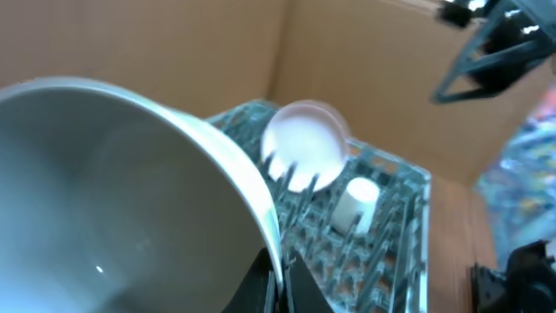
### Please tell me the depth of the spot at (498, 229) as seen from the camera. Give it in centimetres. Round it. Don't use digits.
eighty-six centimetres

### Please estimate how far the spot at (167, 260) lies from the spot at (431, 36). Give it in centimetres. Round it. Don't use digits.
ninety-three centimetres

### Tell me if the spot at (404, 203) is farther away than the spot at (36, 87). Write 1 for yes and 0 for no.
1

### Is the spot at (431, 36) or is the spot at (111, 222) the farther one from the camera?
the spot at (431, 36)

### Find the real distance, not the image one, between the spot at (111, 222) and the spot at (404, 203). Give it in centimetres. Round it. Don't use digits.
sixty-seven centimetres

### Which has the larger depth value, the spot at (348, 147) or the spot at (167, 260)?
the spot at (348, 147)

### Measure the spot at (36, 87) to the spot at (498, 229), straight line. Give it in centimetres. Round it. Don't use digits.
one hundred nine centimetres

